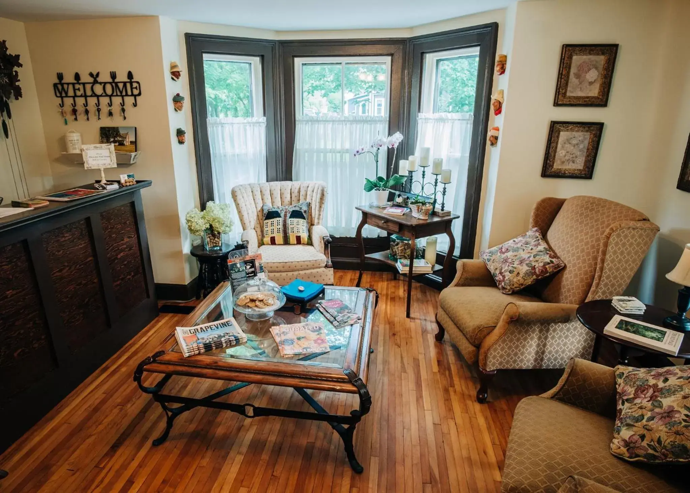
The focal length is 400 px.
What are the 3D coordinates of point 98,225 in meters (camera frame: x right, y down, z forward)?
(-1.56, -0.13, 2.51)

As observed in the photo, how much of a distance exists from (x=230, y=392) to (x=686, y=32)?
3.40 meters

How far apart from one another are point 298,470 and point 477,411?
1.03 meters

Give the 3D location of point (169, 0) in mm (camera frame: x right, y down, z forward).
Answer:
(-1141, -1601, 2582)

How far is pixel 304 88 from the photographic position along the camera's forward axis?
388 cm

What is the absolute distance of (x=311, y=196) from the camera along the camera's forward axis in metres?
3.70

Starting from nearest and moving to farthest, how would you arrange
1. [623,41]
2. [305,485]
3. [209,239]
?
[305,485], [623,41], [209,239]

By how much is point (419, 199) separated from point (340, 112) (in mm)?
1248

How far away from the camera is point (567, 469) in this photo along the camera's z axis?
4.29 feet

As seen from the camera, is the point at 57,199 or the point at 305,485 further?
the point at 57,199

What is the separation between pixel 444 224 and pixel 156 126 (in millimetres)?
2426

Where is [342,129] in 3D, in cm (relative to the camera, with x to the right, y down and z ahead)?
(-3, -115, 388)

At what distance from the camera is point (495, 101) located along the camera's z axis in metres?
3.00

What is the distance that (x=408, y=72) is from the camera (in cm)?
362

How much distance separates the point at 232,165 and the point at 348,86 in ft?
4.41

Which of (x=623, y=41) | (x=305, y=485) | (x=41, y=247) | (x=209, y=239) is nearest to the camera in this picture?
(x=305, y=485)

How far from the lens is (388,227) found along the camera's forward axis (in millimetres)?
3277

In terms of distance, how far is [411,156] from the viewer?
132 inches

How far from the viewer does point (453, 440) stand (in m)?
2.01

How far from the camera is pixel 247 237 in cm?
332

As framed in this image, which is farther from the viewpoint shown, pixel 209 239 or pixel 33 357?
pixel 209 239

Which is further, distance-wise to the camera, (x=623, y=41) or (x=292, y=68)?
(x=292, y=68)

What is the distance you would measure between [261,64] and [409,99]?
4.67 ft
